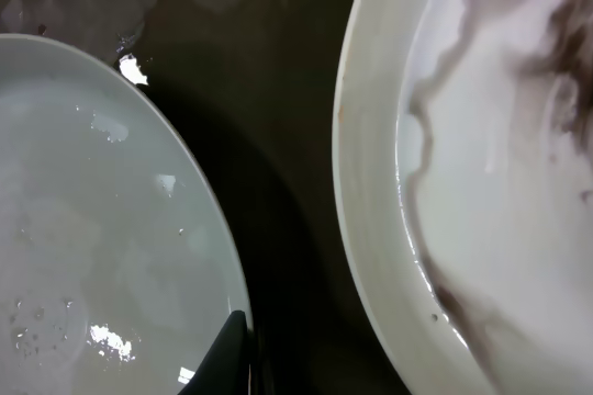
Prompt: If you want to line up with the plate at pixel (498, 165), is it a left or a right move?
Response: Right

